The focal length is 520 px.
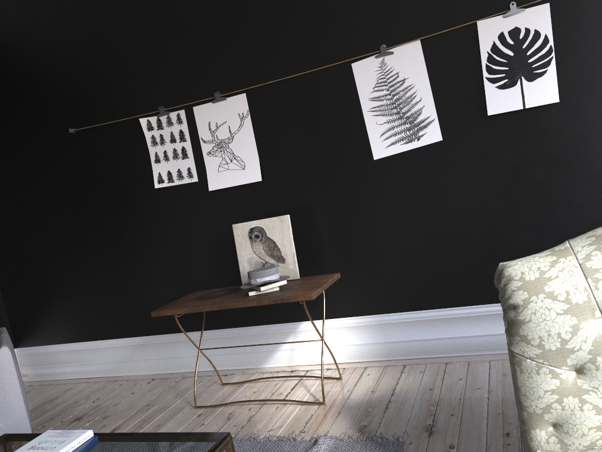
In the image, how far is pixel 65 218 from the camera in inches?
180

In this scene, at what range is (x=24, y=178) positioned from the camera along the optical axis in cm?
467

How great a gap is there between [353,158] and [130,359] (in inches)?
104

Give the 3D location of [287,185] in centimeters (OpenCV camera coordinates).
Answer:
(-10, -37, 379)

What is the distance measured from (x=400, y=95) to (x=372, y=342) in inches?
67.8

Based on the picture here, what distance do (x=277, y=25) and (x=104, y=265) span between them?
2469 millimetres

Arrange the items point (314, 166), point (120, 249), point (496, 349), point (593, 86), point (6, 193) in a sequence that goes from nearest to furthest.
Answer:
1. point (593, 86)
2. point (496, 349)
3. point (314, 166)
4. point (120, 249)
5. point (6, 193)

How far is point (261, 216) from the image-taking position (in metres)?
3.91

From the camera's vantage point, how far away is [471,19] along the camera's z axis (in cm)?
319

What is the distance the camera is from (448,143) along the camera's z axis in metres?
3.36

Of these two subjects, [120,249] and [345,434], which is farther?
[120,249]

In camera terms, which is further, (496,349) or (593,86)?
(496,349)

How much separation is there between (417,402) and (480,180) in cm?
143

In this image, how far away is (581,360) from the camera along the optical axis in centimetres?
153

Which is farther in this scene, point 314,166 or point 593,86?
point 314,166

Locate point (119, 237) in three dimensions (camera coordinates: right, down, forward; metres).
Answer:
(-1.54, 0.01, 4.41)

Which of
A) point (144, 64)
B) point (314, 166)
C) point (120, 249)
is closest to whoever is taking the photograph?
point (314, 166)

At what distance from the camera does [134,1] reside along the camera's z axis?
3.99 m

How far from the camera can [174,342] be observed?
4358 mm

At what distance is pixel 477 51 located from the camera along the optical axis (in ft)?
10.5

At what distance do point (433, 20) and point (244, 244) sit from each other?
191cm

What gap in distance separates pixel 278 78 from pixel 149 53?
3.62 feet

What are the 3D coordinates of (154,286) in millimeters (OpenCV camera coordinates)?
(-1222, 417, 4360)
